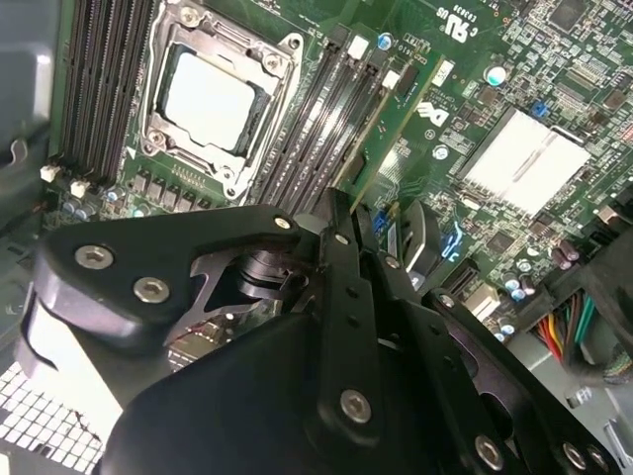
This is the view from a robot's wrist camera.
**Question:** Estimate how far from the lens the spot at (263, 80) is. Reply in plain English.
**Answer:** Depth: 19.9 centimeters.

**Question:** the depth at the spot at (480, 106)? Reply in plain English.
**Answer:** Maybe 19.3 centimeters.

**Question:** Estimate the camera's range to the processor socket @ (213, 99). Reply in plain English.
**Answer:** 20.7 centimeters.

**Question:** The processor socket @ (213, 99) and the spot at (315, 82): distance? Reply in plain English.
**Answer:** Looks like 5.5 centimeters.

